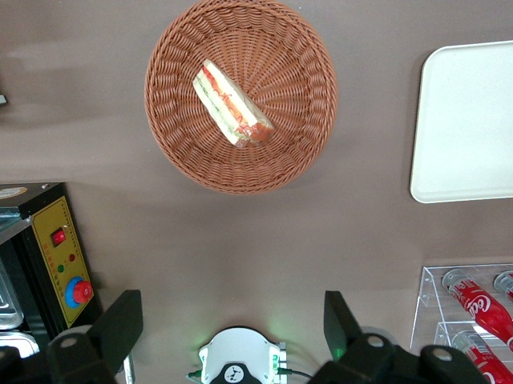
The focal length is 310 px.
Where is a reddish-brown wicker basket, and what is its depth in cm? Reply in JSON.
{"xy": [180, 140], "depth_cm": 52.2}
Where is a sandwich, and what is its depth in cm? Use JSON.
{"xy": [231, 106], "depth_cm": 42.7}
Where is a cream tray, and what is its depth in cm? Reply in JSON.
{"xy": [465, 120], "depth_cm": 52.6}
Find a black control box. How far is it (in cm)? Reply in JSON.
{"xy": [56, 256], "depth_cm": 55.3}
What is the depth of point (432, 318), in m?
0.687
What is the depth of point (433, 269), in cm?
63.9
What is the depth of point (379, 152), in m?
0.551
